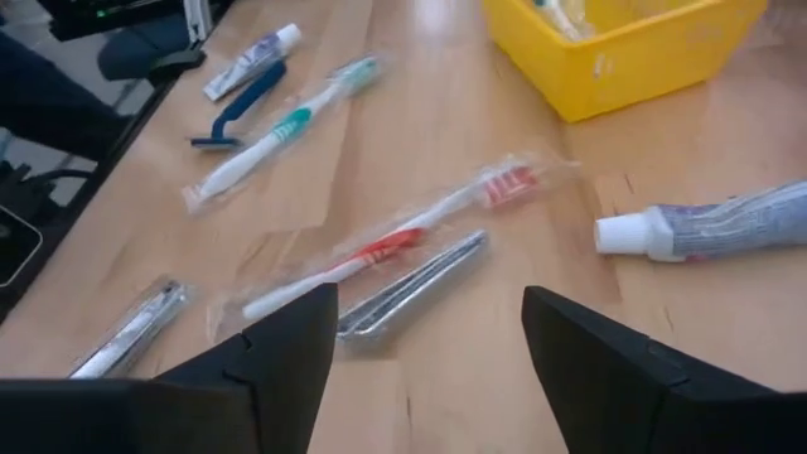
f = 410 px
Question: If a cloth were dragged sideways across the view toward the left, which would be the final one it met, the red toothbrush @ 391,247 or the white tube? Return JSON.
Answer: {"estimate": "the red toothbrush"}

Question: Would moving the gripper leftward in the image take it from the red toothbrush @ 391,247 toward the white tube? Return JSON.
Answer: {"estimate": "no"}

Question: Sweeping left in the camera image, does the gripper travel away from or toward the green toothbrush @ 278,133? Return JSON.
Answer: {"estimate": "toward"}

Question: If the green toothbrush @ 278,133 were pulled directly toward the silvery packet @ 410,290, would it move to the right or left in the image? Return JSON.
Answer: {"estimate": "right"}

